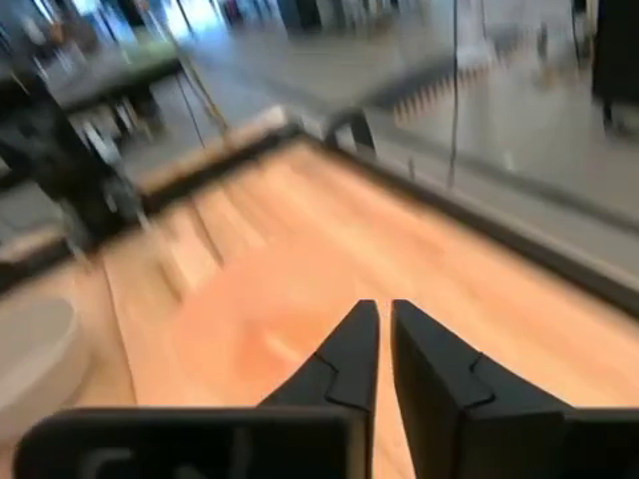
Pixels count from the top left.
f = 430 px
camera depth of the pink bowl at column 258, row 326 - 0.46 m
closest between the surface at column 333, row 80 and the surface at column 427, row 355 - the surface at column 427, row 355
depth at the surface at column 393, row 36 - 3.51 m
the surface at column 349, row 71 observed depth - 3.19 m
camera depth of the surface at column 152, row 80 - 0.94 m
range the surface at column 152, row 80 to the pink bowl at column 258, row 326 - 0.71 m
